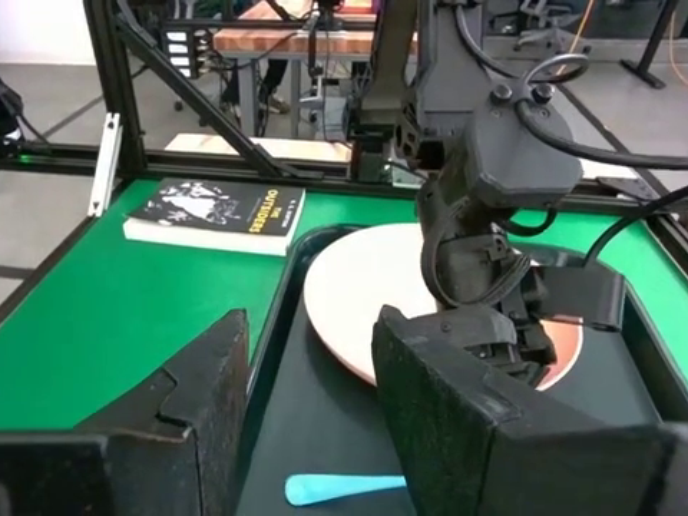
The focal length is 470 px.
Sideways direction to move the gripper away from the plate @ column 363, row 277?
a: left
b: right
Answer:
a: left
To move toward the tray @ column 316, row 432, should the gripper go up or down in the image?
a: up
b: down
Answer:
b: down
Express, in the camera's frame, the shift needed to bring the plate @ column 363, row 277 to the location of the tray @ column 316, row 432: left/right, up/down, forward/back.
a: right by 58 millimeters / down by 113 millimeters / back by 117 millimeters
b: left by 58 millimeters / down by 113 millimeters / back by 117 millimeters
c: right by 58 millimeters / up by 113 millimeters / back by 117 millimeters
d: left by 58 millimeters / up by 113 millimeters / back by 117 millimeters
Answer:
b: left by 58 millimeters / down by 113 millimeters / back by 117 millimeters
If a person carried the blue-handled spoon @ column 310, row 489 to the plate @ column 363, row 277, would they be moving it farther from the camera or closer to the camera?
a: farther
b: closer
Answer:
a: farther
Taking the blue-handled spoon @ column 310, row 489 as the starting point, is the plate @ column 363, row 277 up or down in the frame?
a: down
b: up
Answer:
b: up
